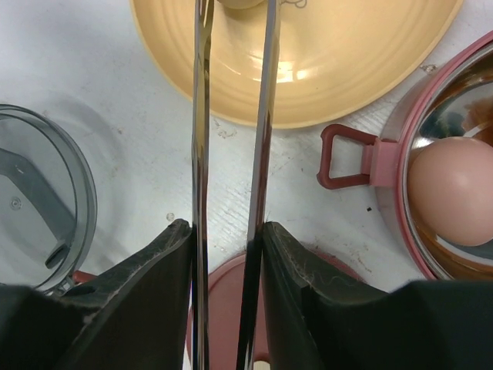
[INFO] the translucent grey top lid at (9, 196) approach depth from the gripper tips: 0.094 m
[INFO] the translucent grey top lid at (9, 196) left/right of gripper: left
